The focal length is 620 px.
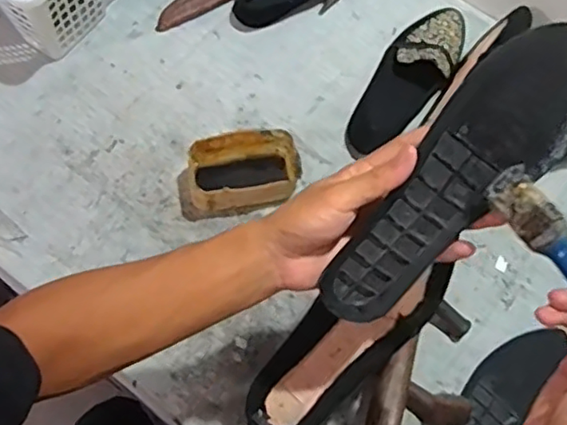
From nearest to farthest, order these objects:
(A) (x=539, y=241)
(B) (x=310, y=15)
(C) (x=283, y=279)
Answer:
(A) (x=539, y=241), (C) (x=283, y=279), (B) (x=310, y=15)

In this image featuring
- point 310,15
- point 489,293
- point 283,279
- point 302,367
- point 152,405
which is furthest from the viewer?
point 310,15

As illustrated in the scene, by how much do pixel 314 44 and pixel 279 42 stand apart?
47 millimetres

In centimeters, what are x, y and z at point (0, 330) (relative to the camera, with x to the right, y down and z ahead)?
(-19.4, 8.1, 41.5)

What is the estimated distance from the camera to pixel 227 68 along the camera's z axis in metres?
0.818

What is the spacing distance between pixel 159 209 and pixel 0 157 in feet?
0.678

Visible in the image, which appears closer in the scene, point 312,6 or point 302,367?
point 302,367

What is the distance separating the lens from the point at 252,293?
427 mm

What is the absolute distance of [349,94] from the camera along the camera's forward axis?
2.663 ft

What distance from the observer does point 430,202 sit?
40.5 centimetres

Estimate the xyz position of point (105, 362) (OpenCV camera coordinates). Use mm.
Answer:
(-126, 106, 436)

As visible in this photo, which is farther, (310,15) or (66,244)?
(310,15)

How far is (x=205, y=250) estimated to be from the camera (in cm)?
42.7

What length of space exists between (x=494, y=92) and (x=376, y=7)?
0.527 m

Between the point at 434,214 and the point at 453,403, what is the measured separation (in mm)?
330

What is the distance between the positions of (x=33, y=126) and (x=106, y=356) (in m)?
0.428

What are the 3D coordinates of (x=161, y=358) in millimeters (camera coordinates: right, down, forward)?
(-134, 160, 682)

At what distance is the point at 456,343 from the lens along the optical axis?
727mm

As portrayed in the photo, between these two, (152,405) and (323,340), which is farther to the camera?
(152,405)

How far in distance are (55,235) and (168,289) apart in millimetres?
340

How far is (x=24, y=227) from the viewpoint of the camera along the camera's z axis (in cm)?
71.0

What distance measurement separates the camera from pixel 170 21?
82.5 cm

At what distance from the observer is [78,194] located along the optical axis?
28.84 inches
